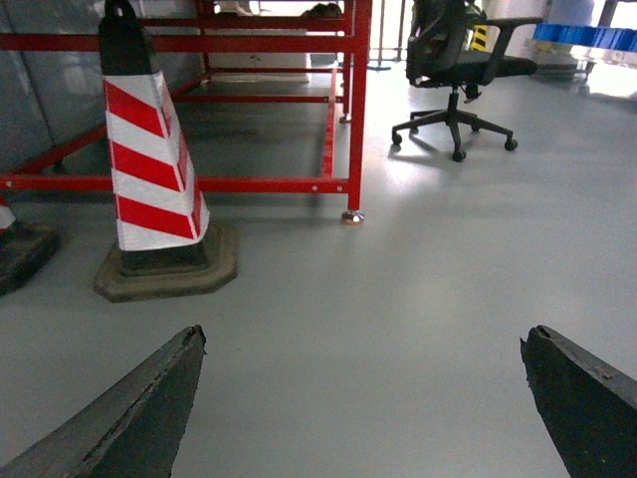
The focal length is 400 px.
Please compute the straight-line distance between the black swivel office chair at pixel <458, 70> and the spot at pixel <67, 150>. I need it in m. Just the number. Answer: 1.72
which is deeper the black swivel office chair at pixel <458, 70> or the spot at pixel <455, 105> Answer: spot at pixel <455, 105>
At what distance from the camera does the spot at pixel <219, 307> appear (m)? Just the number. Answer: 1.00
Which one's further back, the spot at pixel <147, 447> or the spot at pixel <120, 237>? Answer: spot at pixel <120, 237>
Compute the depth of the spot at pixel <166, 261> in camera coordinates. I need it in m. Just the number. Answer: 1.06
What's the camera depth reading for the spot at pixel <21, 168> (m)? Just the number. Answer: 1.45
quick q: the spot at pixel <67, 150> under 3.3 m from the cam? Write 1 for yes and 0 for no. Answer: 1
